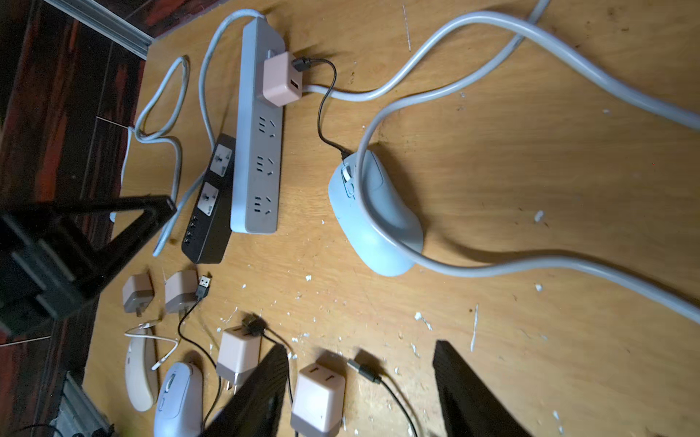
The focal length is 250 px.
What's the distance to the surface at [221, 305] from the camera position (centimetres)? Digits only.
32.3

Could you check if the surface at [573, 211] is closer to the camera than 30 cm?
Yes

In terms of distance to the camera, which is greater: the surface at [532, 66] or the surface at [243, 347]?
surface at [243, 347]

What is the true 3D distance from the surface at [243, 347] to the surface at [221, 305] (centimetres)? Digits only.
8.8

Give me the depth of the surface at [362, 363]. In centimetres, please. Digits only.
21.9

If I'm looking through this camera, how far away is the surface at [401, 209] (centimetres)? Digits only.
19.2

Let me check the distance from the surface at [573, 211] to the surface at [482, 215]. In centimetres, please. Digits only.
5.3

